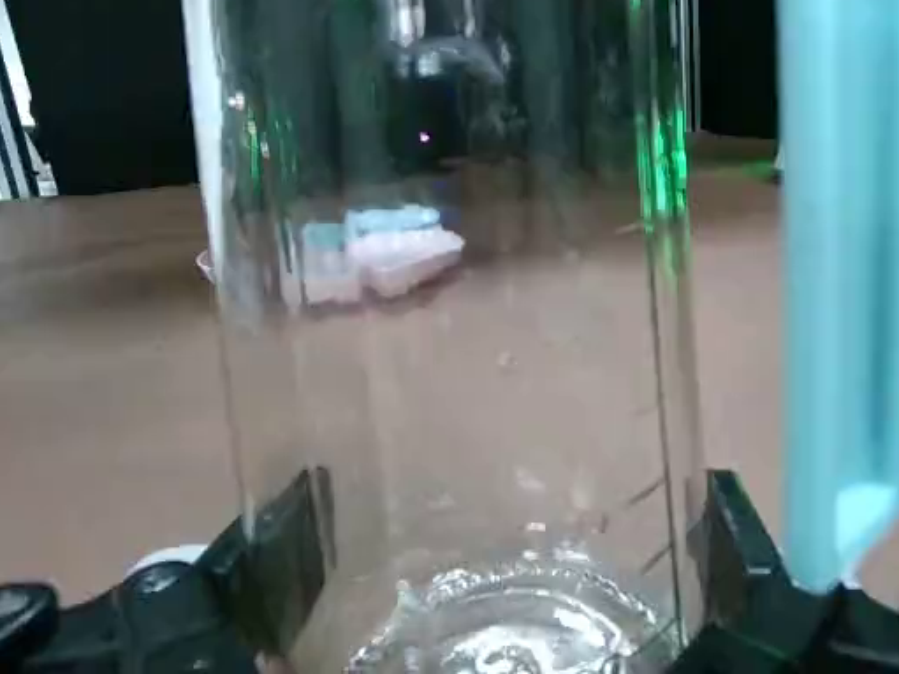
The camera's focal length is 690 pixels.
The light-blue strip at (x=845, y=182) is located 102 millimeters from the end effector's fingertips.
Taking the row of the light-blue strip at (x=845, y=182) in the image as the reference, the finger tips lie below it.
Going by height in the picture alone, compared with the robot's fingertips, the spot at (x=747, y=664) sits lower.
